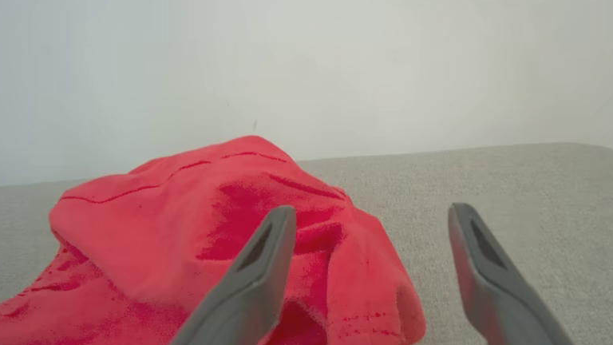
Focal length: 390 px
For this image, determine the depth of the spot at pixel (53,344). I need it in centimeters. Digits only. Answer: 21.3
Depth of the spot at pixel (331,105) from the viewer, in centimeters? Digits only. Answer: 61.1
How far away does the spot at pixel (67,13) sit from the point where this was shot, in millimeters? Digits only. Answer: 616
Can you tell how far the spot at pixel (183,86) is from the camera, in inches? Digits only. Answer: 25.0
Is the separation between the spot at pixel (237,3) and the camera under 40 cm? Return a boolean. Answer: false
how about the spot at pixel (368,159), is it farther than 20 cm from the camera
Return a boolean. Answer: true
